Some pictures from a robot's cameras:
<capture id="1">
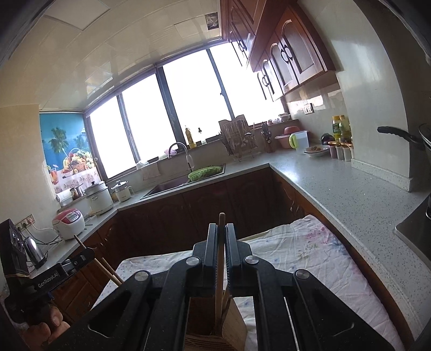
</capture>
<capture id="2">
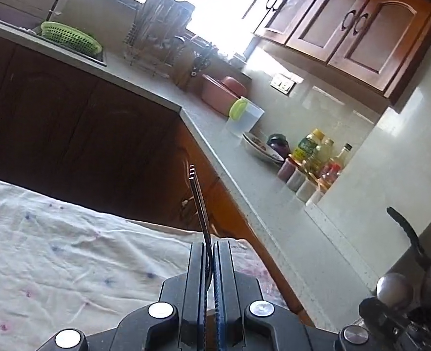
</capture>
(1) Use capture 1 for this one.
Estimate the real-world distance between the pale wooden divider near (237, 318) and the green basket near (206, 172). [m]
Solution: Straight line: 1.14 m.
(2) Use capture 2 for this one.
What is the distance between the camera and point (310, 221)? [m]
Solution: 1.00 m from the camera.
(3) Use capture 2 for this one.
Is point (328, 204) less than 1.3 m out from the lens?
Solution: yes
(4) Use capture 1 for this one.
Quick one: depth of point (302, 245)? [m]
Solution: 0.38 m from the camera.
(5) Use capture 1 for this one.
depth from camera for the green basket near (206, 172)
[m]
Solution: 1.28 m or so.
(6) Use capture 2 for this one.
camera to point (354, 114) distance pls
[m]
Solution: 1.25 m, roughly.
